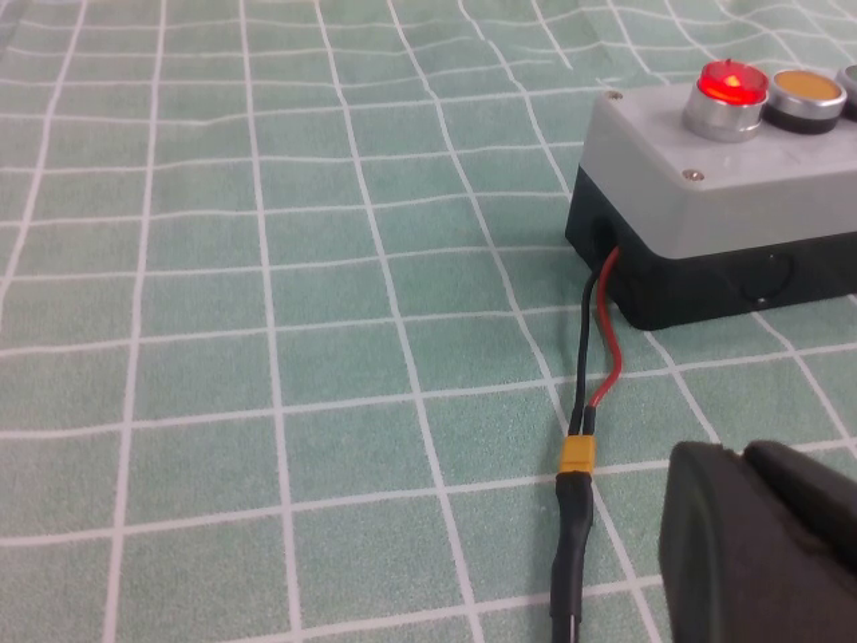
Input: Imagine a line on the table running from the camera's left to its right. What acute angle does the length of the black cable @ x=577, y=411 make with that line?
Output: Around 77 degrees.
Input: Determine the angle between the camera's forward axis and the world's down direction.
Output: Around 47 degrees.
